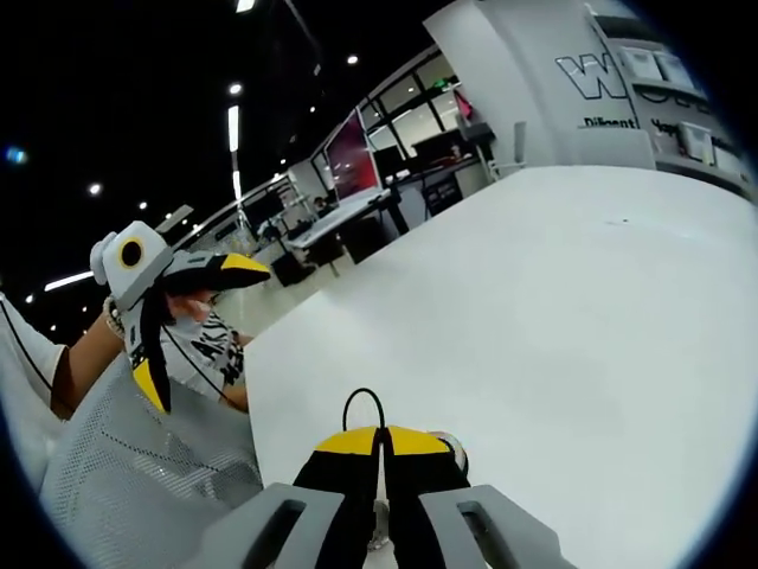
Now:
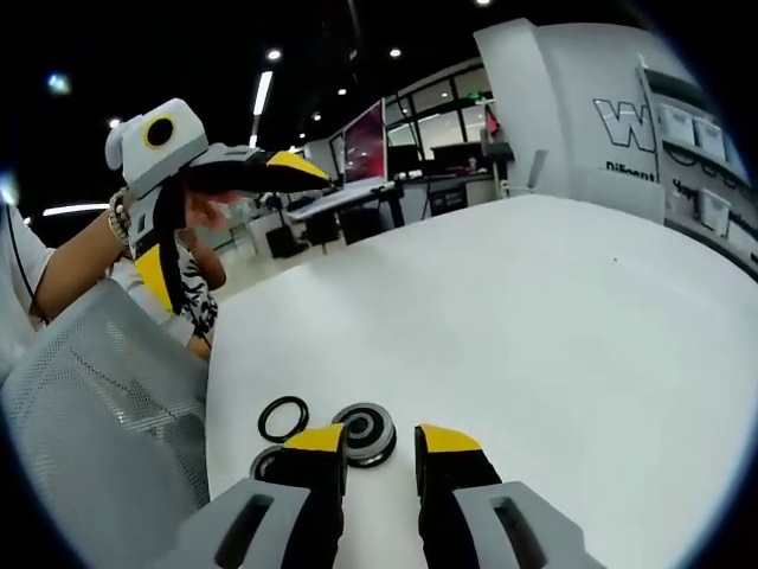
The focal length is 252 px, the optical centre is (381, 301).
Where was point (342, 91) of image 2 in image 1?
[313, 109]
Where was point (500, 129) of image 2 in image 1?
[474, 111]
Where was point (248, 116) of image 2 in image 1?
[225, 155]
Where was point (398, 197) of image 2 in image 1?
[396, 203]
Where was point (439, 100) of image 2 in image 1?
[408, 95]
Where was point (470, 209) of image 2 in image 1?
[467, 199]
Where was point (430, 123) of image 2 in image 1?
[404, 121]
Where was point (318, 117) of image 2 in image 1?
[294, 140]
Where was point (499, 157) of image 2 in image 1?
[480, 138]
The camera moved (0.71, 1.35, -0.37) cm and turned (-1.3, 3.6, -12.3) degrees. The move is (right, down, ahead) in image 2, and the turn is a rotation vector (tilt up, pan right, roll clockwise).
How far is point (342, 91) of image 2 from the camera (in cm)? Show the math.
In image 1: (313, 109)
Lens distortion: too large to triangulate
Depth ≈ 272.5 cm
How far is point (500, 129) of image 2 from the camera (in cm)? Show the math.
In image 1: (474, 111)
Lens distortion: too large to triangulate
Depth ≈ 173.6 cm
